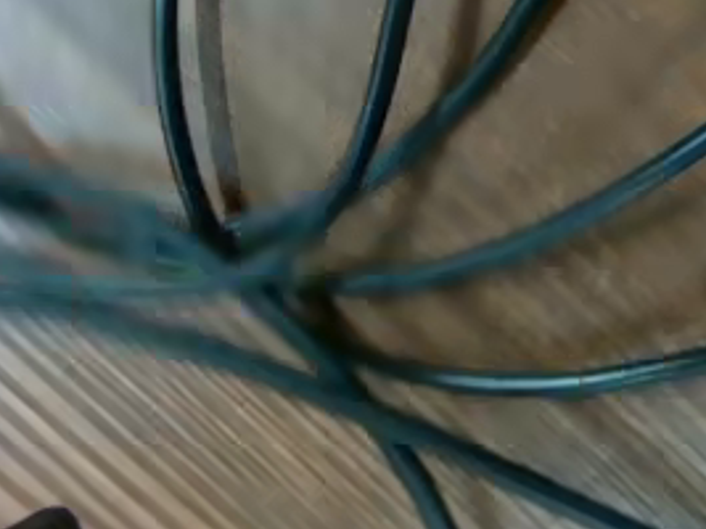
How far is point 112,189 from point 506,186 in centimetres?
5.9

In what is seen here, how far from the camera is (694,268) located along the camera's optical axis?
114mm

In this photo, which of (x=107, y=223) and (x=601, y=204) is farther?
(x=107, y=223)

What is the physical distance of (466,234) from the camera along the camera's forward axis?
0.399 ft

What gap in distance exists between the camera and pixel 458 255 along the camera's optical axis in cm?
12.3

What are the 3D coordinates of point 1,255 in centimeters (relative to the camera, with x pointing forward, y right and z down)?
(14.4, -5.4, -0.2)

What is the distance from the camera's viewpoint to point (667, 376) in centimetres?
11.8

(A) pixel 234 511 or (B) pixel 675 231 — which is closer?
(B) pixel 675 231

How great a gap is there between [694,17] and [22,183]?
102 millimetres

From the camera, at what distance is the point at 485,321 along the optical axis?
12.4 cm

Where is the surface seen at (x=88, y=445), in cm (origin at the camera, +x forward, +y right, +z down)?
(14.8, -4.2, 2.9)

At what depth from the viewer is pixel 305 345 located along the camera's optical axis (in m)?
0.133

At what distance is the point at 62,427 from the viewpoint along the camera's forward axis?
149mm

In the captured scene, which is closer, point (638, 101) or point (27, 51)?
point (638, 101)

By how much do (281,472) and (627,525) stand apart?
54mm

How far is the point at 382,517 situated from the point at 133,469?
4.2 centimetres

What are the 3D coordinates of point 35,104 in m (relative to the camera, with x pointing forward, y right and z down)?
(0.136, -0.046, -0.024)

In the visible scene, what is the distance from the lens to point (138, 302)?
13.9 cm

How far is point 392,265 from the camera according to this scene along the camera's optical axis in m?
0.126

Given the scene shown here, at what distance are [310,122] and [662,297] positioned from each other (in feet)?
0.183

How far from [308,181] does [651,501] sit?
0.069 m
